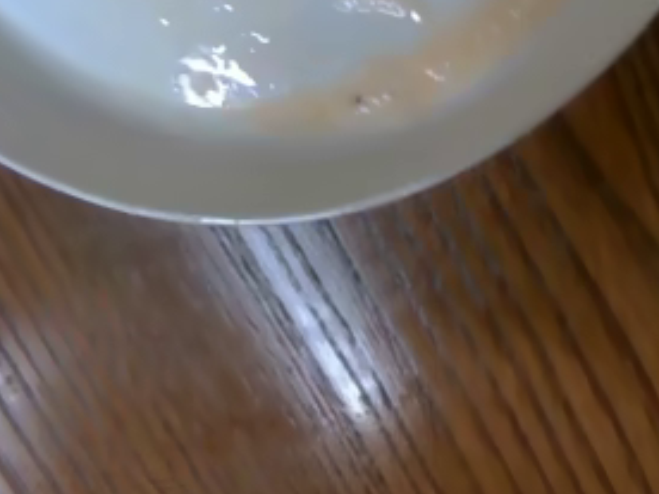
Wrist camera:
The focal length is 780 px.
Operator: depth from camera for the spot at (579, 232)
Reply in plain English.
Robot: The camera sees the spot at (579, 232) at a depth of 143 millimeters.
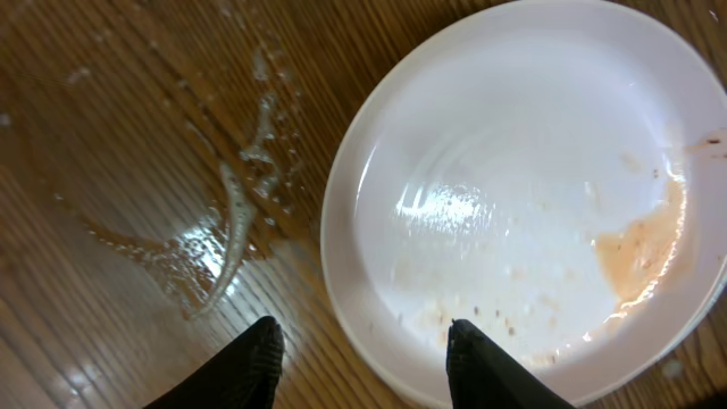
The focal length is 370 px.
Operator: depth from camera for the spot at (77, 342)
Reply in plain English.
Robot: The camera sees the spot at (77, 342) at a depth of 216 millimeters.
